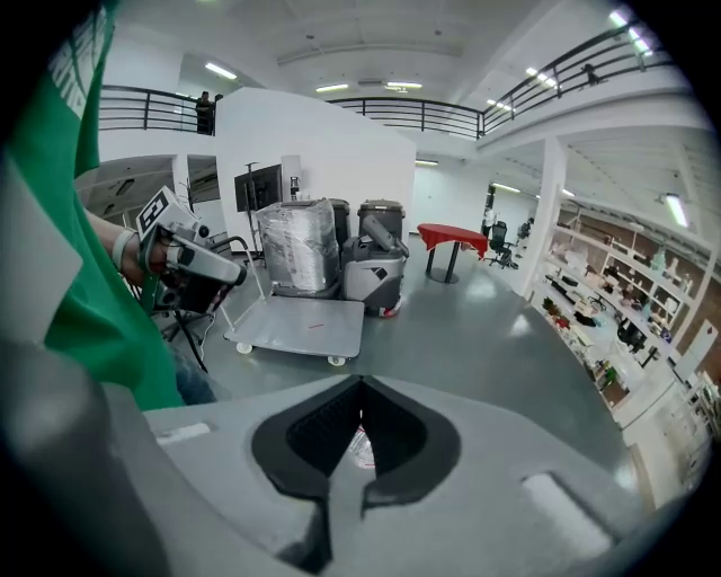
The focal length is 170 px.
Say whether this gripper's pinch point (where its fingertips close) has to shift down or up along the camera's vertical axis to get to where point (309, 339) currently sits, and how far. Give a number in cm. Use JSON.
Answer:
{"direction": "down", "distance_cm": 27.5}

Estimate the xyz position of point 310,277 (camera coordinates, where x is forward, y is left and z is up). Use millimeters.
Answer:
(1590, 486, 152)

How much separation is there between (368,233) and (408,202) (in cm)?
170.2

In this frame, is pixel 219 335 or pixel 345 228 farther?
pixel 345 228

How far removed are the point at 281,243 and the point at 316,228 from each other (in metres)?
0.360

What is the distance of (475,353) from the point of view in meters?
1.285

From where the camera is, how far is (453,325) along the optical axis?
5.257 ft

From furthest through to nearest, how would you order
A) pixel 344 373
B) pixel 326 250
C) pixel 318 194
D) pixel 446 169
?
pixel 446 169, pixel 318 194, pixel 326 250, pixel 344 373

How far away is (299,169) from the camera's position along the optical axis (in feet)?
7.151

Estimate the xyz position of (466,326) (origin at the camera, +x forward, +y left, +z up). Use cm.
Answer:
(158.3, -108.5, -33.4)

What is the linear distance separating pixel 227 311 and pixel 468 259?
4451 mm

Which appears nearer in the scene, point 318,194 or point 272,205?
point 272,205

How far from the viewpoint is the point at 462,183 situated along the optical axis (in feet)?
13.862

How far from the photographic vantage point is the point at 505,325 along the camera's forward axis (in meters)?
1.580

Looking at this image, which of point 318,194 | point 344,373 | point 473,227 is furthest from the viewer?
point 473,227

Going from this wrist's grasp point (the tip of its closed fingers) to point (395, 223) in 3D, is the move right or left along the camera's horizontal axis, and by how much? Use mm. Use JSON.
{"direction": "right", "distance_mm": 428}

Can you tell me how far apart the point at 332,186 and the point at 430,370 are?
9.544 feet

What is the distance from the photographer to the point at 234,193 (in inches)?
108.98

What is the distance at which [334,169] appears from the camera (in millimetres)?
2417

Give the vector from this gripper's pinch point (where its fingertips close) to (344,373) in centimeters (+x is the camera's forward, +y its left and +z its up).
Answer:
(104.0, 11.5, -51.3)

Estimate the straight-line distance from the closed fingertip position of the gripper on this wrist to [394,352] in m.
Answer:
1.315

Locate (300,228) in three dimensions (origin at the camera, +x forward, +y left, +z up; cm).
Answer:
(139.2, 53.2, 57.2)

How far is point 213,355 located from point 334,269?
1403mm

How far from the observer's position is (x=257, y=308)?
1.461 meters

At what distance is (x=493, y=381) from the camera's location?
103.6 cm

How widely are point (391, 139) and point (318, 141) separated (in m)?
1.172

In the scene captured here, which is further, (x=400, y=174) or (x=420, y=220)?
(x=420, y=220)
